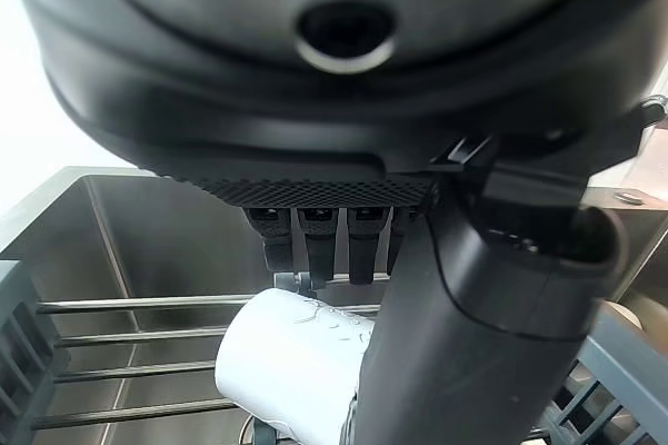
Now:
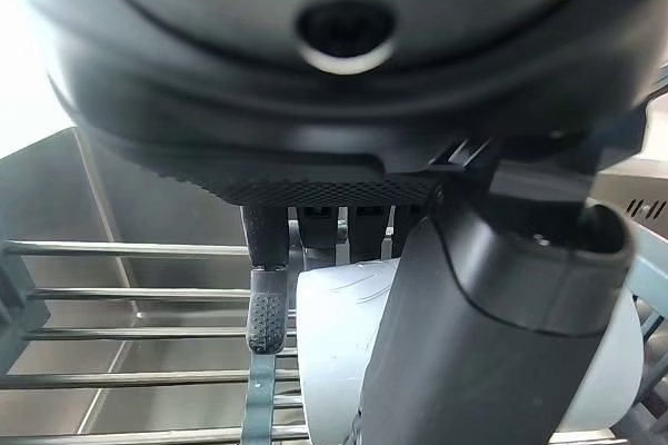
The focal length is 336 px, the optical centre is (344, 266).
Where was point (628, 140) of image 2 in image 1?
on the gripper
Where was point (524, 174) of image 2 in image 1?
on the gripper
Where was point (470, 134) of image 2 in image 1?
on the gripper
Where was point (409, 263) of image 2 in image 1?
on the gripper
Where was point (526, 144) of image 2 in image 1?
on the gripper
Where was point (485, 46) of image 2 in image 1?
on the gripper
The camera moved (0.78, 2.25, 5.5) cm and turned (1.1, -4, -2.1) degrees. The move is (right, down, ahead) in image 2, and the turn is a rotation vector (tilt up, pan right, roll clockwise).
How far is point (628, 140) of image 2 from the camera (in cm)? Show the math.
In image 1: it moves with the camera, so can't triangulate
Depth: about 5.1 cm
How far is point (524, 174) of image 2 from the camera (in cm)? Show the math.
In image 1: it moves with the camera, so can't triangulate
Depth: about 5.3 cm
